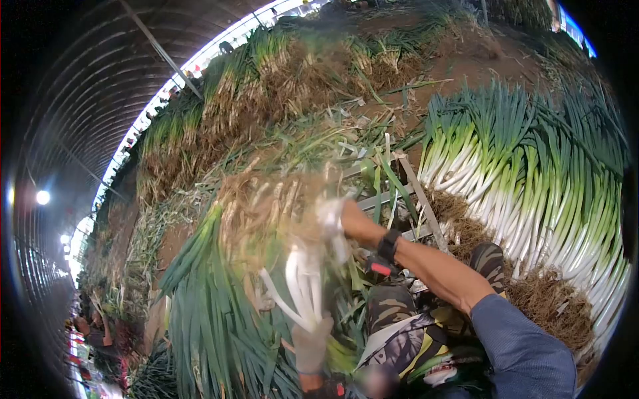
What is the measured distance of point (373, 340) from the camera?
0.385 m

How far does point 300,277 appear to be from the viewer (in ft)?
1.184

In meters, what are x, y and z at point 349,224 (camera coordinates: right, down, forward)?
(0.044, 0.024, 0.389)

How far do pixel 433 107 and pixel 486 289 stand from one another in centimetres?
119.4

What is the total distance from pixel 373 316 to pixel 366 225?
0.212 m

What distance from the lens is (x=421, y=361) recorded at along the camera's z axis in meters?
0.347

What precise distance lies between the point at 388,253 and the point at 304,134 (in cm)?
125.5

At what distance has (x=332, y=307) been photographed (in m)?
0.577

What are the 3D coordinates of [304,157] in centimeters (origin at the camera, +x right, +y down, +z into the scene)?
(-13.2, -32.7, 118.7)

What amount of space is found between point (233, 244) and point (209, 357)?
40.3 cm

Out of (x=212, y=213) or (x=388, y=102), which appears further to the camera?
(x=388, y=102)

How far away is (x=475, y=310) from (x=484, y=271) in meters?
0.195

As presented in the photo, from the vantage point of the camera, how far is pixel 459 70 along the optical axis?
3.913 ft

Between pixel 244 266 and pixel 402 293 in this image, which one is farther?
pixel 244 266

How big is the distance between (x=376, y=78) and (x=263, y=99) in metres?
0.966

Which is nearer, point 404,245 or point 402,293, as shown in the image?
point 404,245

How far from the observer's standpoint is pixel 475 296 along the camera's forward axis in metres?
0.235

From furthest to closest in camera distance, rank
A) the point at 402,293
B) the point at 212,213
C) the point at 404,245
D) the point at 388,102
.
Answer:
the point at 388,102, the point at 212,213, the point at 402,293, the point at 404,245

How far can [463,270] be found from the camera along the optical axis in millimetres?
267

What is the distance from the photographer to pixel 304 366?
1.019 ft

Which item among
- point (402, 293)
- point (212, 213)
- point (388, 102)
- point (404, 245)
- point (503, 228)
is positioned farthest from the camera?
point (388, 102)

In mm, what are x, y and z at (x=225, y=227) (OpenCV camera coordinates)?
(-361, 56, 667)

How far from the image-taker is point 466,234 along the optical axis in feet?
1.942
